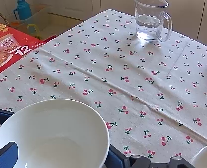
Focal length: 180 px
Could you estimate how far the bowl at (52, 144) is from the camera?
164 mm.
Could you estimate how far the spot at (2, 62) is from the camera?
422 mm.
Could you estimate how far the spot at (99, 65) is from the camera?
368 mm.
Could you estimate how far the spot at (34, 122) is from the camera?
165 mm.
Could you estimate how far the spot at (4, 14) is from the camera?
1488 mm.
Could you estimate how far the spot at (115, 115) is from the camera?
280 mm.
